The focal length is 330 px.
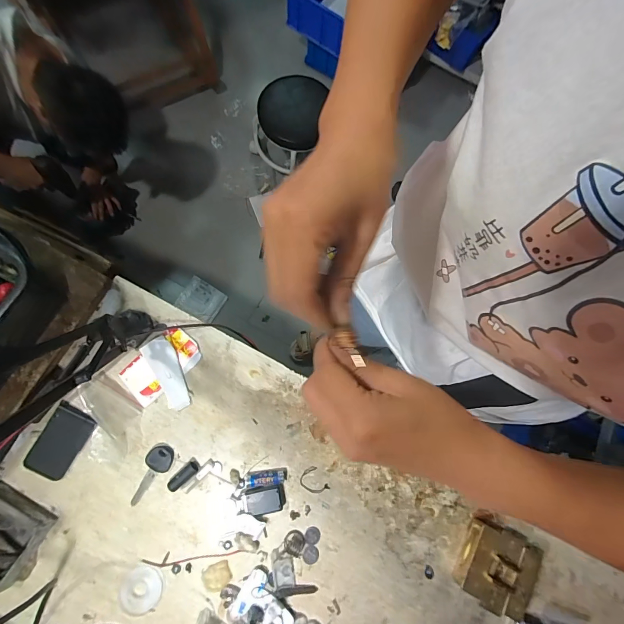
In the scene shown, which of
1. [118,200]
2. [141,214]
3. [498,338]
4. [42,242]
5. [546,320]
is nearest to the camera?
[546,320]

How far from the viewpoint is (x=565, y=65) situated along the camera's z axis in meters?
0.132

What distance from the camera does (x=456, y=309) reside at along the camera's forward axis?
274 millimetres

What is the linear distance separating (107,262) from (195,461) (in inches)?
12.31

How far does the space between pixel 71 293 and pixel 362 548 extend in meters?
0.504

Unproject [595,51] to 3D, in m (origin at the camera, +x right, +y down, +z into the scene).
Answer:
(0.105, -0.097, 0.123)

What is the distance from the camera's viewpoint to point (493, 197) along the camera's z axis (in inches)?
6.88

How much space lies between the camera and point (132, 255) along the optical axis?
1.256m

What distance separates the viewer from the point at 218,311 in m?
1.217

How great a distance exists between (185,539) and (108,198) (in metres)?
1.161

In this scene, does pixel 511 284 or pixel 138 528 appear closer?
pixel 511 284

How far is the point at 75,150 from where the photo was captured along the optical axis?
2.750 ft

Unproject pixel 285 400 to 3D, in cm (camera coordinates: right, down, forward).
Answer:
(-3.7, 12.2, 45.8)

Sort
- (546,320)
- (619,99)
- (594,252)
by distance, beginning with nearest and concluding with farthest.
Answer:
(619,99), (594,252), (546,320)

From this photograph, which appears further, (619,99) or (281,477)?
(281,477)

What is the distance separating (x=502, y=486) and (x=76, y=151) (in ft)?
3.538

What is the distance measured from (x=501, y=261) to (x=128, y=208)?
53.82 inches

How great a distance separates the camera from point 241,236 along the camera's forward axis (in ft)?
4.306

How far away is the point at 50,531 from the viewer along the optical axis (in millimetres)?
398

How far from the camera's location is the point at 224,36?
4.915 ft

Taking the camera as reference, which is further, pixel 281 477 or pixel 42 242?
pixel 42 242

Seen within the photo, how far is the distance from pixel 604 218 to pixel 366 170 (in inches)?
4.21

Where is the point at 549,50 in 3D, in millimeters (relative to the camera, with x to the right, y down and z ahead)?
(97, -106, 134)
